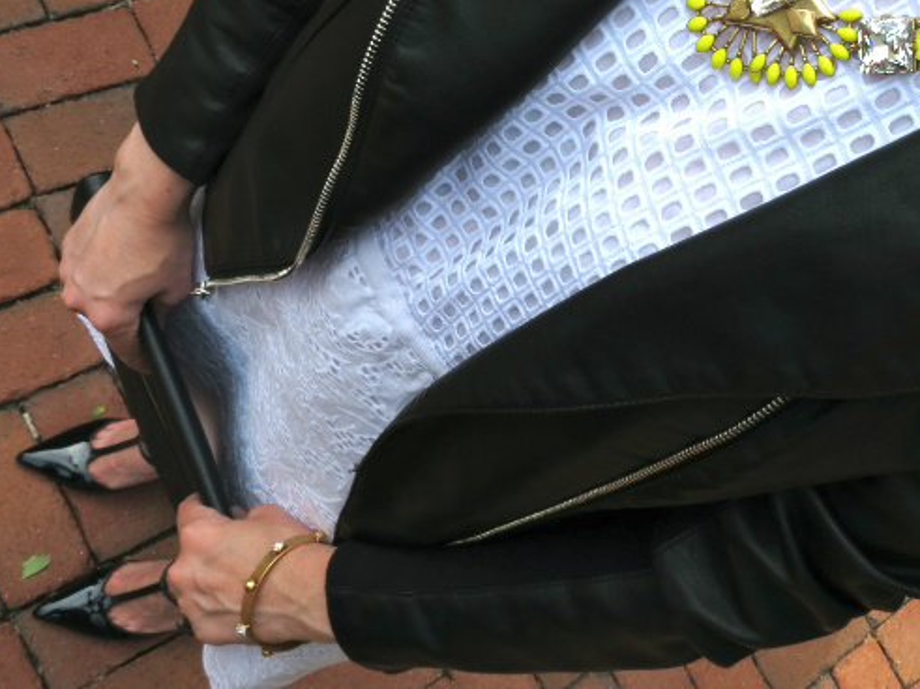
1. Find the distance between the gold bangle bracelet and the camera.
33.7 inches
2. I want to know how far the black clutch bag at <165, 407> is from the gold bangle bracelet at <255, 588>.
4.7 inches
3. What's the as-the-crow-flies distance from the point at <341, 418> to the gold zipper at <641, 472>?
7.3 inches
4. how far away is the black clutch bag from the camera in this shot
35.7 inches
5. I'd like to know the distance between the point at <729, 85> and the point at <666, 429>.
6.4 inches
